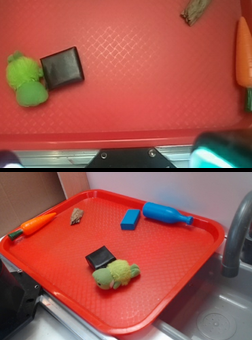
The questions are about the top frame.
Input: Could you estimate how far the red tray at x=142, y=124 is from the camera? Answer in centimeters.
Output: That's 30.4 centimeters.
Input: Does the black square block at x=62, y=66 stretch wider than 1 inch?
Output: yes
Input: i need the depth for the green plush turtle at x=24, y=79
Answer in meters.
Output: Close to 0.285 meters.
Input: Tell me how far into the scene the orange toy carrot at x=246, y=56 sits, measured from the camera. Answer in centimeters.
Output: It's roughly 29.4 centimeters from the lens.
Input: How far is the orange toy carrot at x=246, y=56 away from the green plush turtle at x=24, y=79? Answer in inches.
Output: Straight line: 11.6 inches.
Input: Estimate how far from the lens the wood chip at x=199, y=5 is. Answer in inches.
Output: 12.2 inches or so.
